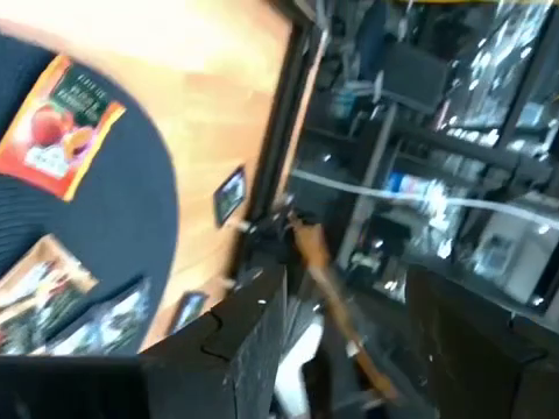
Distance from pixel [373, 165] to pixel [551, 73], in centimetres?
290.2 cm
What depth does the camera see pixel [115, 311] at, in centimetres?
37.4 cm
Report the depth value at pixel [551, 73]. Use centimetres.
287.6 cm
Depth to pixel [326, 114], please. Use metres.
2.756 m
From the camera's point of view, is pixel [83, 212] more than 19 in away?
no
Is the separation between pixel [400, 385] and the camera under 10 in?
yes
